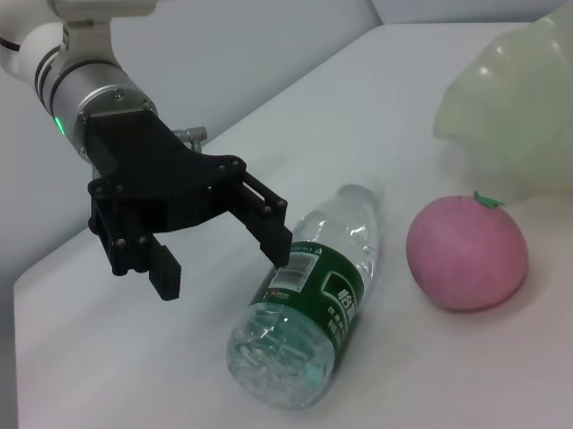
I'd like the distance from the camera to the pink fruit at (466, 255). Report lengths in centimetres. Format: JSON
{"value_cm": 34.8}

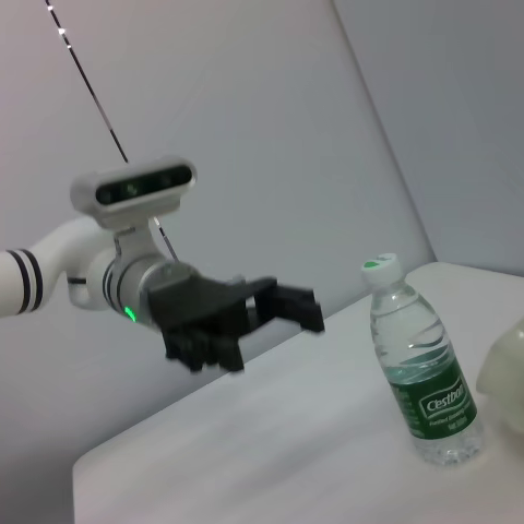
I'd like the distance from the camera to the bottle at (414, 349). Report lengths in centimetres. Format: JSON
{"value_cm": 50.9}

